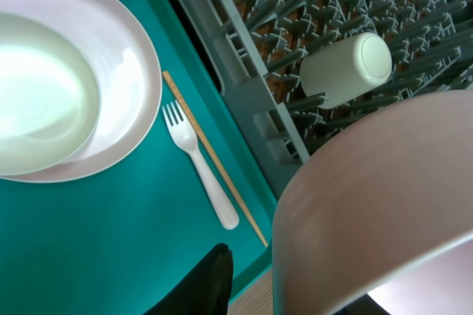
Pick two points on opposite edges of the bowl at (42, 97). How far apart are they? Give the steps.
Physical size: about 12.4 cm
Edges: (42, 23), (42, 169)
Size in the image = 169 - 23 = 146 px
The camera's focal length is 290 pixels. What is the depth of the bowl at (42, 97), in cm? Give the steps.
Depth = focal length * physical size / size in the image = 290 * 12.4 / 146 = 24.6 cm
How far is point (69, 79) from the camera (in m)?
0.267
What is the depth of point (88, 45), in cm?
27.5
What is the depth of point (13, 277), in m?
0.253
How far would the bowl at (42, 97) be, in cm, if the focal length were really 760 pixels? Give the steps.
Depth = focal length * physical size / size in the image = 760 * 12.4 / 146 = 64.5 cm
